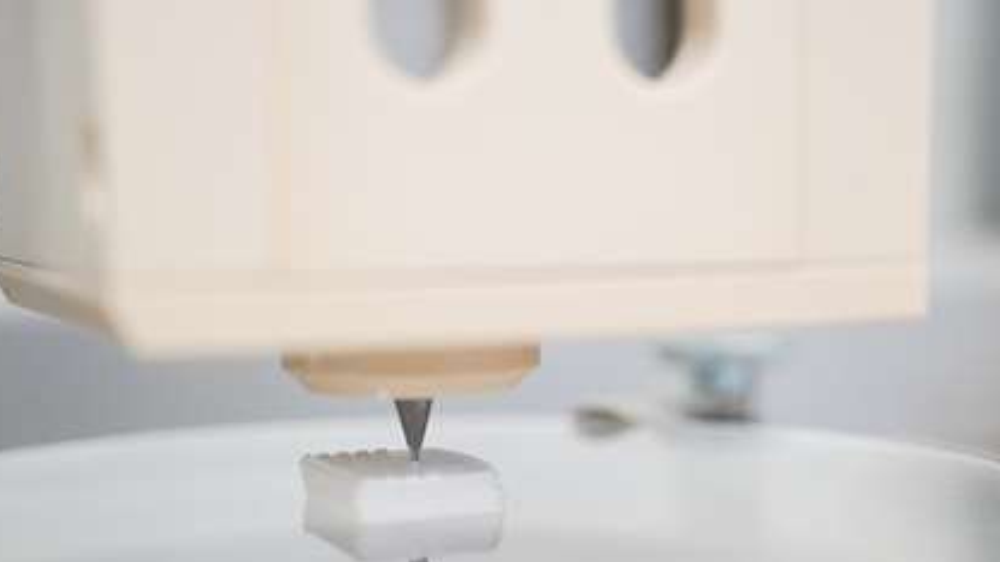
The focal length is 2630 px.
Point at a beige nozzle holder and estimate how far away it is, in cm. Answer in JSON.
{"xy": [414, 371], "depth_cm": 36.3}
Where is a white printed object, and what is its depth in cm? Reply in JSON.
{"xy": [402, 503], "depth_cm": 39.1}
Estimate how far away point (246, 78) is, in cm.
31.9
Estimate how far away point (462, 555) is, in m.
0.396
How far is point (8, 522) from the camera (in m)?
0.417
